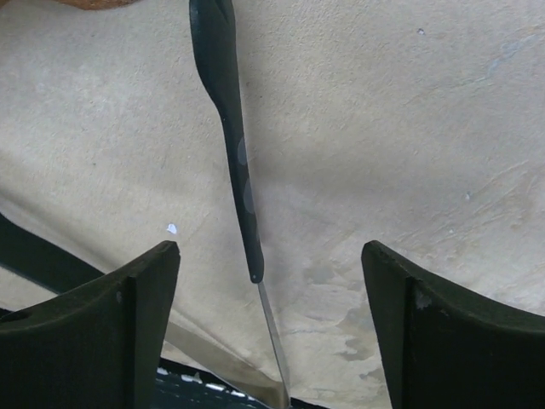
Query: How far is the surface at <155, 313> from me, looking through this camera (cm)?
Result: ~11.9cm.
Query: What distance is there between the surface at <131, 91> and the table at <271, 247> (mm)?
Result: ~97mm.
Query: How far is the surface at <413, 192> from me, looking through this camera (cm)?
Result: ~17.3cm.
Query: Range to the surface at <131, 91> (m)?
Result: ~0.151m.
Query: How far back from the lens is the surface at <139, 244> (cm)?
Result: ~18.8cm.
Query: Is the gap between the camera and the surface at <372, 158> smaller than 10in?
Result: Yes.
